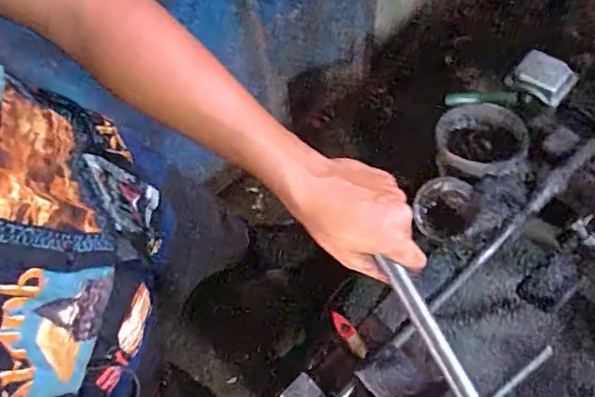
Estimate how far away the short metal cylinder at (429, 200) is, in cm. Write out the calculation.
Endpoints: (444, 176), (444, 242)
Actual size ≈ 9.2 cm
Size in pixels = 242 - 176 = 66 px
Focal length ≈ 530 px
Depth = focal length * actual size / size in pixels = 530 * 9.2 / 66 = 73.9 cm
